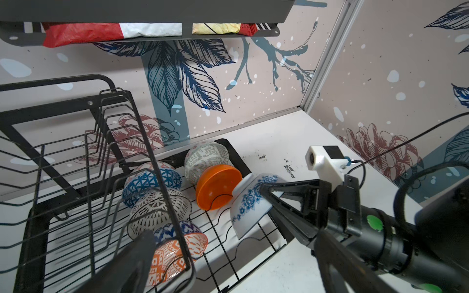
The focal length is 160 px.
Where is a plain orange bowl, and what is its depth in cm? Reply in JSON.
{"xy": [218, 186], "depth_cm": 38.7}
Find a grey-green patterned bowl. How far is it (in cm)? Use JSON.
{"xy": [205, 160], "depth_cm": 45.6}
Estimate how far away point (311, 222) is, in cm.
18.4
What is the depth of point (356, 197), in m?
0.171
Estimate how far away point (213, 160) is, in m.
0.461
